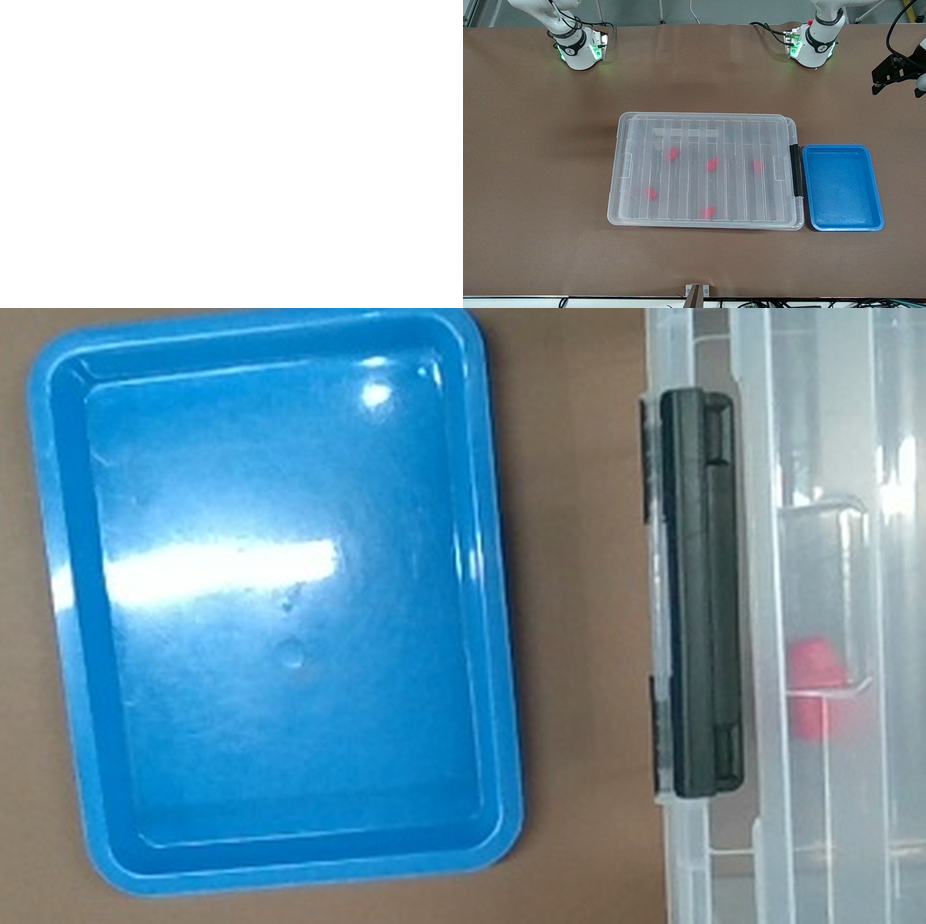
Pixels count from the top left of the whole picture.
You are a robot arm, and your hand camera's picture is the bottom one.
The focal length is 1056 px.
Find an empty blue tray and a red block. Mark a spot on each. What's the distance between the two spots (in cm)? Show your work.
Empty blue tray: pixel (289, 592), depth ~ 63.6 cm
Red block: pixel (815, 680), depth ~ 48.6 cm
Offset in the image plane ~ 27.3 cm
Depth offset = 63.6 - 48.6 = 15.0 cm
Distance = sqrt(offset in the image plane**2 + depth offset**2) = sqrt(27.3**2 + 15.0**2) = 31.1 cm
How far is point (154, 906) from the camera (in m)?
0.665
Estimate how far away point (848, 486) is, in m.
0.475
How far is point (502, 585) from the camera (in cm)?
63.1
